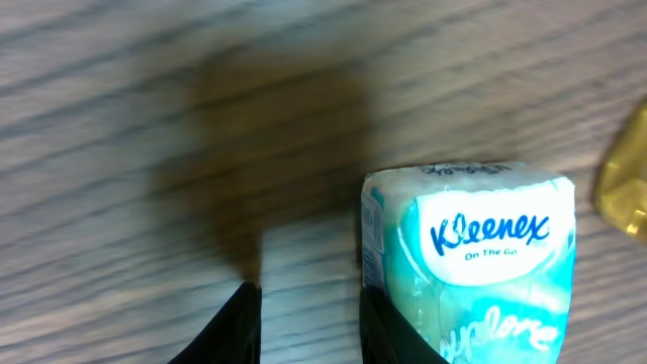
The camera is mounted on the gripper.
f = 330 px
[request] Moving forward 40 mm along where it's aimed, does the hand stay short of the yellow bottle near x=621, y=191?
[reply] no
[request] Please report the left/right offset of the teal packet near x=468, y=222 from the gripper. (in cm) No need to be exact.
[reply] right by 3 cm
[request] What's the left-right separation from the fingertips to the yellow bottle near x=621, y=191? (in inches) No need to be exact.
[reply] right by 4 in
